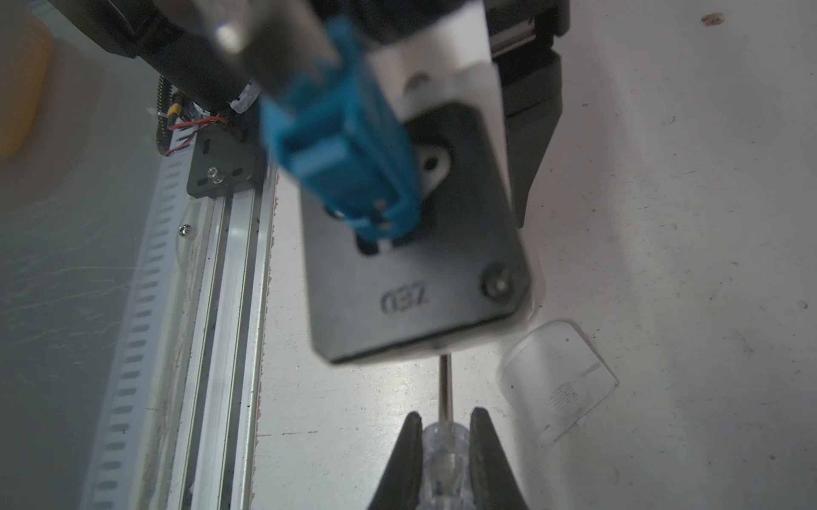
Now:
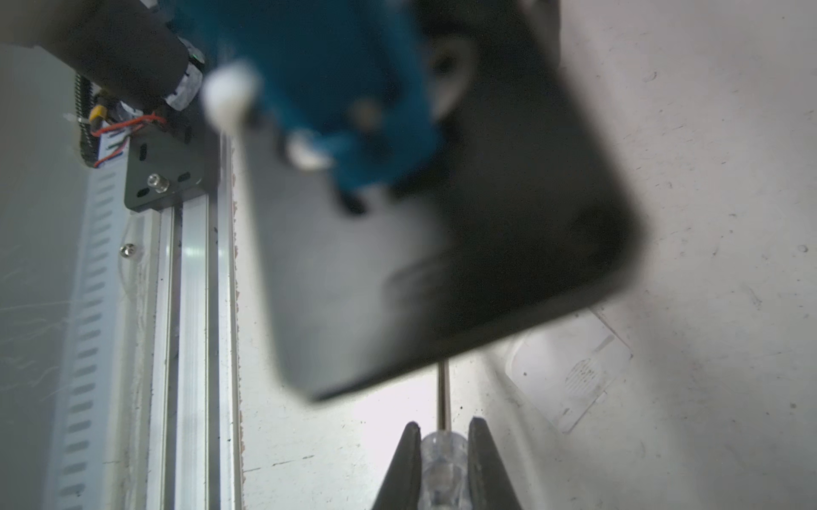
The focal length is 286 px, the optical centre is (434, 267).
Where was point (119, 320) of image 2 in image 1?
[171, 289]
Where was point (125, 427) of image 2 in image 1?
[166, 381]
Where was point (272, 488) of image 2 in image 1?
[279, 454]
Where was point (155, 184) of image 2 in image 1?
[213, 176]
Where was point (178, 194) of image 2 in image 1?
[231, 186]
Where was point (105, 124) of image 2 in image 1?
[179, 120]
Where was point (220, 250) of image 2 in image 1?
[259, 239]
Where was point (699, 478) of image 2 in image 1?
out of view
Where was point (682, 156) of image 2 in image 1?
[690, 201]
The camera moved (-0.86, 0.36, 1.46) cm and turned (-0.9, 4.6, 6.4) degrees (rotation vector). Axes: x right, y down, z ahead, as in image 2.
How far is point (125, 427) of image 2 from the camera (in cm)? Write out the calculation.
In image 1: (166, 381)
Lens distortion: small, but non-square pixels can throw off triangulation
Estimated depth ≈ 17.4 cm
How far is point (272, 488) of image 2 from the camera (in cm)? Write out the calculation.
In image 1: (279, 454)
Lens distortion: small, but non-square pixels can throw off triangulation
Estimated depth ≈ 15.0 cm
